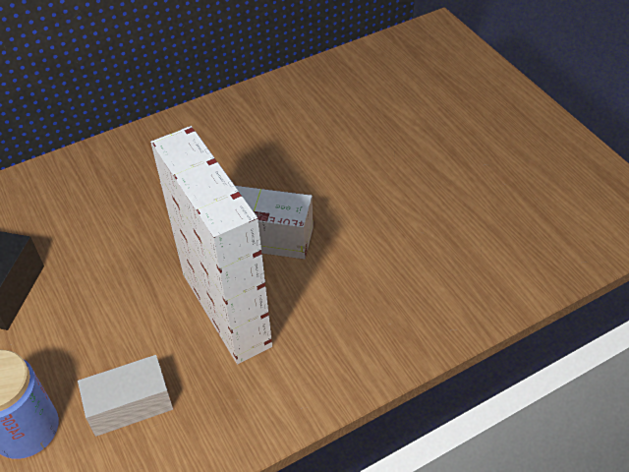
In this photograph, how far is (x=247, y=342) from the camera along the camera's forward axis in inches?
42.24

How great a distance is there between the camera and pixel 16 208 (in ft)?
4.251

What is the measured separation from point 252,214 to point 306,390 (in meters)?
0.292

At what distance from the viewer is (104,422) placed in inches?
40.03

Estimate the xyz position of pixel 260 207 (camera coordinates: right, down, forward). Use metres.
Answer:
(-0.080, -0.042, 1.183)

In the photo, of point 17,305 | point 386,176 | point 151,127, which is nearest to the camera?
point 17,305

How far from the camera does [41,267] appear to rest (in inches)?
47.60

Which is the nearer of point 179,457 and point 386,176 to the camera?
point 179,457

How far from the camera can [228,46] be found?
5.171 ft

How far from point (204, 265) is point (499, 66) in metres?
0.789

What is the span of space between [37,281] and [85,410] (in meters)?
0.282

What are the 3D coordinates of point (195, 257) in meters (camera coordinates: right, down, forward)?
(-0.158, 0.028, 1.046)

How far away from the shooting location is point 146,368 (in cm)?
103.8

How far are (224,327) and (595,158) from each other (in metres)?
0.707

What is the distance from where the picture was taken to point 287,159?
4.450 ft

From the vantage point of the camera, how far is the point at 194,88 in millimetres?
1605

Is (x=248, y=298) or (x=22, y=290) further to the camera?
(x=22, y=290)
